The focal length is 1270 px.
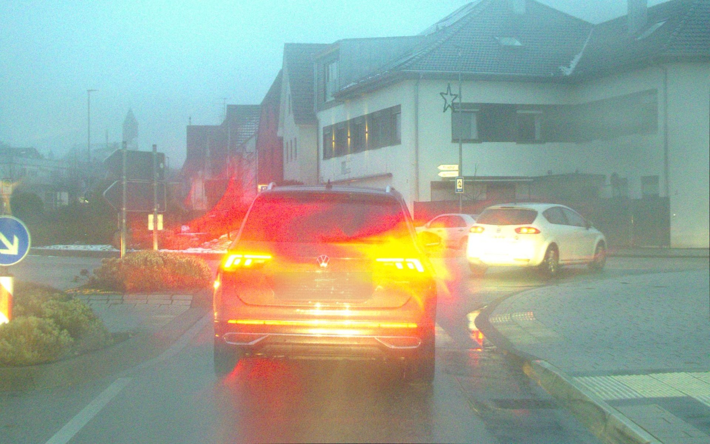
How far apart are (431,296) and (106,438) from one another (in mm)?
2775

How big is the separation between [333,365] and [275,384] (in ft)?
1.53

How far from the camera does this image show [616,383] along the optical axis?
32.0 ft

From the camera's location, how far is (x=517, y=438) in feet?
27.5

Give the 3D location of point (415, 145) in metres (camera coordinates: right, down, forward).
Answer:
(2.73, -3.08, 54.95)

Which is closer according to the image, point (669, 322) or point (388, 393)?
point (388, 393)

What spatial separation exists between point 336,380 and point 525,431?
5.10 feet

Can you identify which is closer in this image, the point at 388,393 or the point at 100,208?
the point at 388,393

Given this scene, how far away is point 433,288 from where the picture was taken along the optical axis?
970 centimetres

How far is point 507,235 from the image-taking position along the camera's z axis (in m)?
24.5

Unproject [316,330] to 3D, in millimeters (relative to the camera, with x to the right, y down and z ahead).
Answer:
(-272, 834, 9448)

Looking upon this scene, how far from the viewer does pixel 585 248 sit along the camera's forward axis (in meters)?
25.7

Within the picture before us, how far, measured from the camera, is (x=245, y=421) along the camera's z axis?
368 inches

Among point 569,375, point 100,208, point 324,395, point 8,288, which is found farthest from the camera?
point 100,208

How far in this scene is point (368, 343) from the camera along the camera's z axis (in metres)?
9.48

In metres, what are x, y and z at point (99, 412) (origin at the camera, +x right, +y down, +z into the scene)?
(-1.79, 1.37, 8.97)

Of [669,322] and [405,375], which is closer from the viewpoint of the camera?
[405,375]

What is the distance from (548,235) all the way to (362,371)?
50.6 feet

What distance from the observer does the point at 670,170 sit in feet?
163

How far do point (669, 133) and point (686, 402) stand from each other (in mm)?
42460

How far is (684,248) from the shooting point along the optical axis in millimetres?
48793

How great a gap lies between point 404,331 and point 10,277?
3533mm

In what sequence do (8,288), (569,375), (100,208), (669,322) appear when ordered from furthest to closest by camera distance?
(100,208) > (669,322) > (8,288) > (569,375)
